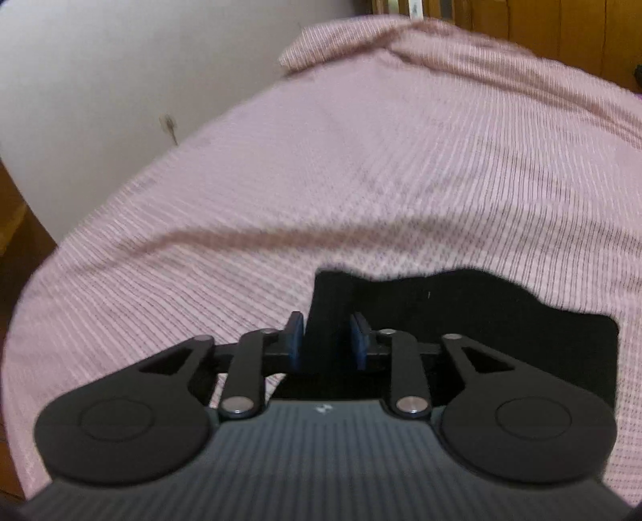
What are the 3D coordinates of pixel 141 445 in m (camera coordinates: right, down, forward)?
(-0.034, 0.036, 0.038)

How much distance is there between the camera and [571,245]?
221 mm

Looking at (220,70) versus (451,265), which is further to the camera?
(220,70)

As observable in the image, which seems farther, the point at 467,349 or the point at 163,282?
the point at 163,282

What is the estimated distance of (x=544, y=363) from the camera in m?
0.14

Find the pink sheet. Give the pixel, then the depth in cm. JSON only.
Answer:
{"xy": [321, 160], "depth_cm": 36.3}

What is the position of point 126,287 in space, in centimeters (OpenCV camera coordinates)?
(-21.9, 4.2, 27.5)

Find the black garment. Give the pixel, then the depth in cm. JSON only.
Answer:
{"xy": [482, 313], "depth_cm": 17.5}

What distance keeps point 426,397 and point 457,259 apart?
20.5 centimetres

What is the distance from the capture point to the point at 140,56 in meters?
1.04

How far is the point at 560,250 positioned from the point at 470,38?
791 mm

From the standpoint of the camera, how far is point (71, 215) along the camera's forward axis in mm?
1048

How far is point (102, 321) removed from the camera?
0.24m

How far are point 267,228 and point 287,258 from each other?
35mm

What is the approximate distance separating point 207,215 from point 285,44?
2063 millimetres

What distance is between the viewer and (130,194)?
409 mm

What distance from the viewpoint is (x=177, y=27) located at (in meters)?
1.11

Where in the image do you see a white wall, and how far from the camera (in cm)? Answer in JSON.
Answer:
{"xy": [100, 80], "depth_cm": 93.3}

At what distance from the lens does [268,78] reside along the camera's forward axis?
1.78m

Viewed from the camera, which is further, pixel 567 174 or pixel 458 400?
pixel 567 174
